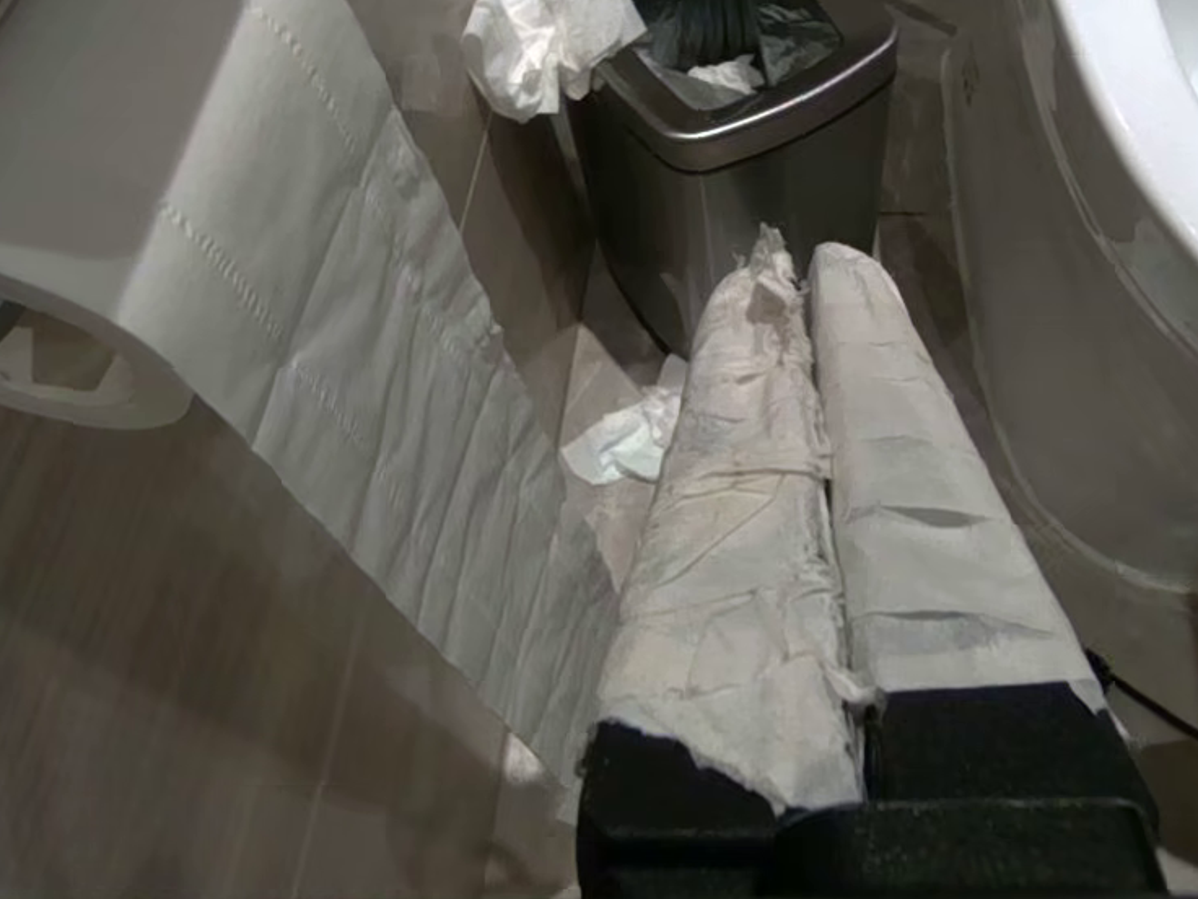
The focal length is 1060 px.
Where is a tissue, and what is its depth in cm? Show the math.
Pixel: (557, 17)
Edge pixels: (467, 68), (632, 2)
Apparent size = sqrt((632 - 467)**2 + (68 - 2)**2) = 178 px
Real size ~ 10.8 cm
Distance = focal length * real size / apparent size = 1060 * 10.8 / 178 = 64.3 cm
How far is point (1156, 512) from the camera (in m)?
0.691
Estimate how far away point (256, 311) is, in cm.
22.5
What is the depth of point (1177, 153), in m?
0.434
